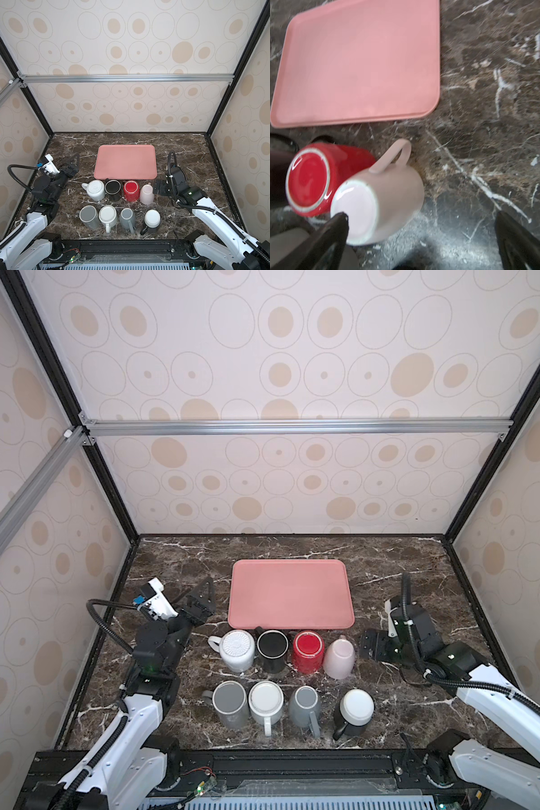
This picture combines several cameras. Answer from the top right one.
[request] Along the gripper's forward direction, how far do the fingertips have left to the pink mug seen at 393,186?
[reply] Roughly 5.6 cm
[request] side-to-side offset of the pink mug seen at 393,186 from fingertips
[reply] Left 3.0 cm
